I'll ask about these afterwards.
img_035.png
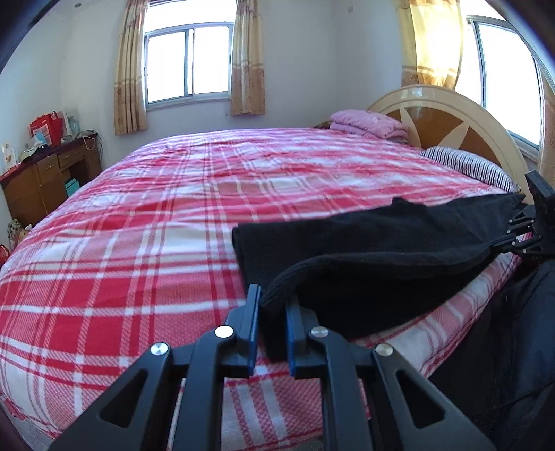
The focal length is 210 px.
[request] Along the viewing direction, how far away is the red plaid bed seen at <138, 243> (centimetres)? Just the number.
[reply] 18
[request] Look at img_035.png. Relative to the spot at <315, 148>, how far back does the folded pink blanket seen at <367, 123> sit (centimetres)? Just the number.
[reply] 54
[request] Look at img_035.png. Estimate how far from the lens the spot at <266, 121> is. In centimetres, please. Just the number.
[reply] 214
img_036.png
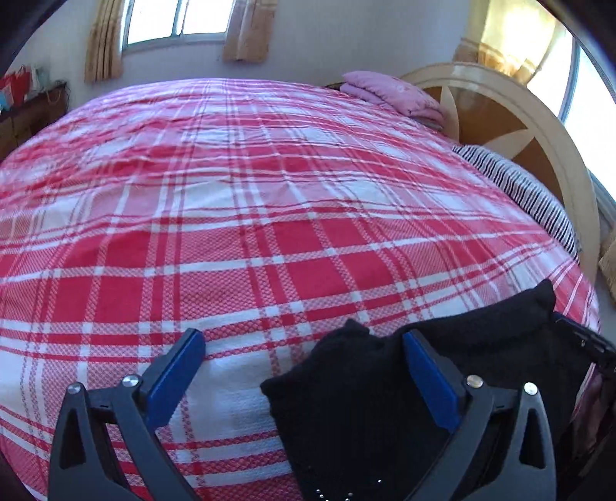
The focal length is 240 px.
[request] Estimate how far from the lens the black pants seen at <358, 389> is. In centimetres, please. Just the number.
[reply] 9
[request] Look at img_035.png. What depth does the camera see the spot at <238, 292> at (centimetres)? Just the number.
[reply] 16
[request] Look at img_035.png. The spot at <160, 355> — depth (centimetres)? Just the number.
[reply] 6
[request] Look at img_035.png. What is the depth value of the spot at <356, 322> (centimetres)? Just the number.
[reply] 13
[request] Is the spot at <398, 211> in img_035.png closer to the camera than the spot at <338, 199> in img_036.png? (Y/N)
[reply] N
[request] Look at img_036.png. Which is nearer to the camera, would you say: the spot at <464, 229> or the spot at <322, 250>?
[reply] spot at <322, 250>
